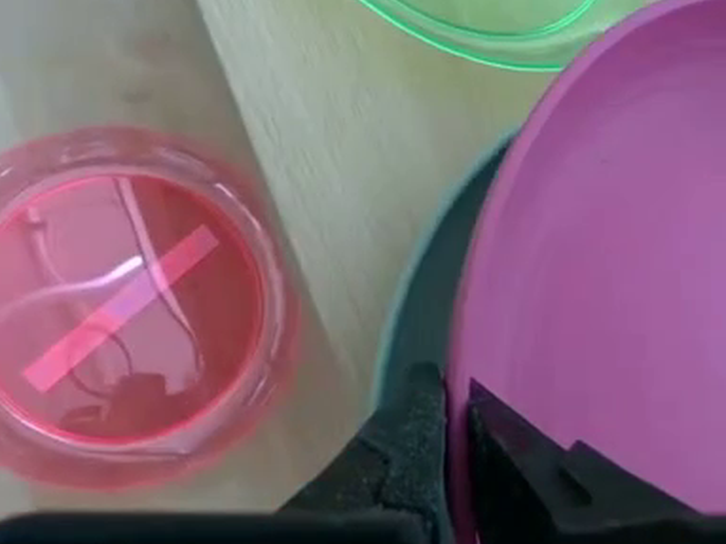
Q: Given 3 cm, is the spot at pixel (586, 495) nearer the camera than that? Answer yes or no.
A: no
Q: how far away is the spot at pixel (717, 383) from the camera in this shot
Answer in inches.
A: 5.5 in
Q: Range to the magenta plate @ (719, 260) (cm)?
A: 14.3 cm
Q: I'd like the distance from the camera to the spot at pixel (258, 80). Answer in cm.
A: 15.9 cm
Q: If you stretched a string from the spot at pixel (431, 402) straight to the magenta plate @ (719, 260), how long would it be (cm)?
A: 9.6 cm
